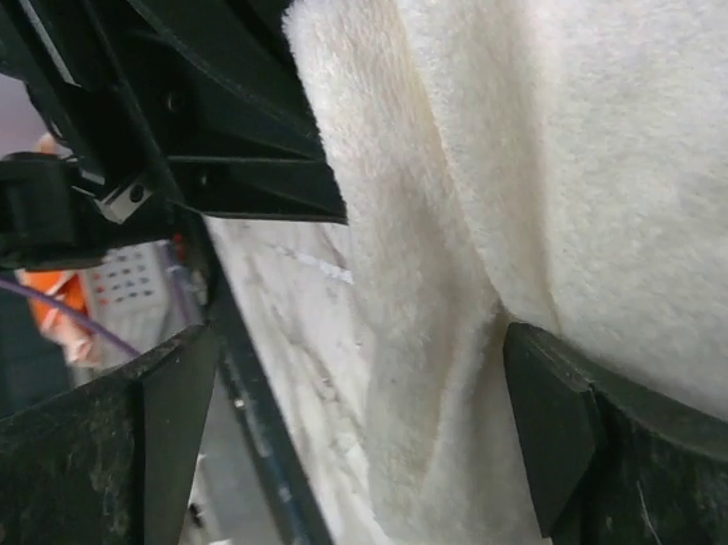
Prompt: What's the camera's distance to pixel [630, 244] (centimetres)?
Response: roughly 11.1 centimetres

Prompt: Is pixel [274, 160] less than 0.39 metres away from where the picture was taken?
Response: yes

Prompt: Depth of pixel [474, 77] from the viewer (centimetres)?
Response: roughly 11.3 centimetres

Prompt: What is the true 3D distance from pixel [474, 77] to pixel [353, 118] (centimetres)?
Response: roughly 2.9 centimetres

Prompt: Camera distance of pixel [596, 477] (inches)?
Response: roughly 3.4 inches

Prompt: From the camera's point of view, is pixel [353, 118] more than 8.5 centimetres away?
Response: yes

